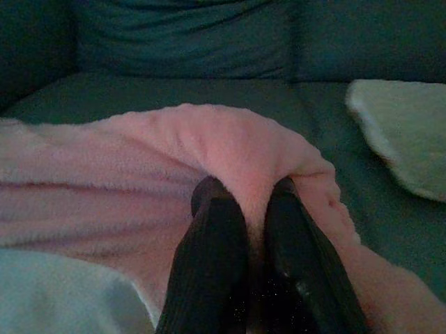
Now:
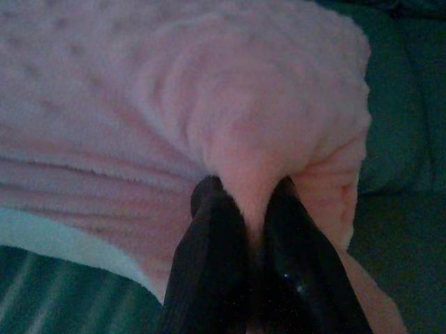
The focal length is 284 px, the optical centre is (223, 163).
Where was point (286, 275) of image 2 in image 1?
on the gripper
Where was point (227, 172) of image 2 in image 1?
moved
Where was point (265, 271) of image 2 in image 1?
on the gripper
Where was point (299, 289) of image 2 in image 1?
on the gripper
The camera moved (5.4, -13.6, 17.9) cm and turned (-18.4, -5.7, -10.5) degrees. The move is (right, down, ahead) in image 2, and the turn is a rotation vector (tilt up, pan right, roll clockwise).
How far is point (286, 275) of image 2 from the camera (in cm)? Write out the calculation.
Same point in image 1: it moves with the camera, so can't triangulate
Depth by eye ≈ 5.9 cm
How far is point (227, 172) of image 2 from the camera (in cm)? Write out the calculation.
Same point in image 1: it moved, so can't triangulate
Depth by eye ≈ 7.3 cm
